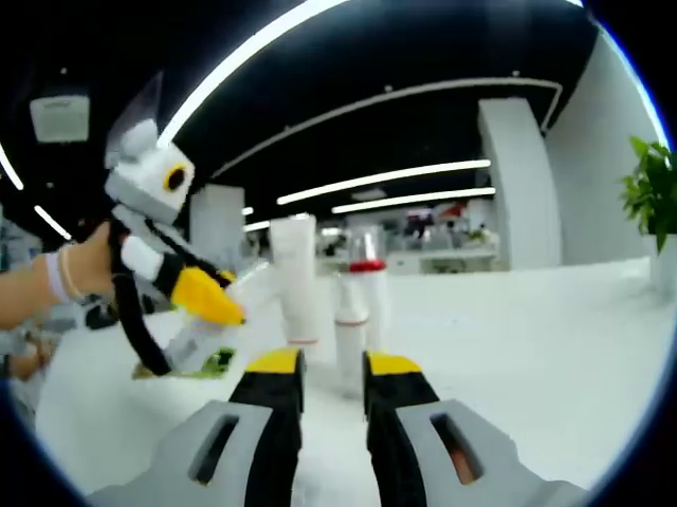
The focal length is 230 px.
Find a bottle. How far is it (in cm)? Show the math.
Position in the image: (351, 319)
Opposite edges: (335, 335), (365, 338)
Span in the image = sqrt((365 - 335)**2 + (338 - 335)**2) = 30 px
Actual span ~ 2.6 cm
Distance = focal length * actual span / span in the image = 230 * 2.6 / 30 = 19.9 cm
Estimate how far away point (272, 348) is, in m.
0.330
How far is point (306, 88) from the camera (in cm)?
222.7
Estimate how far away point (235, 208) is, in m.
4.359
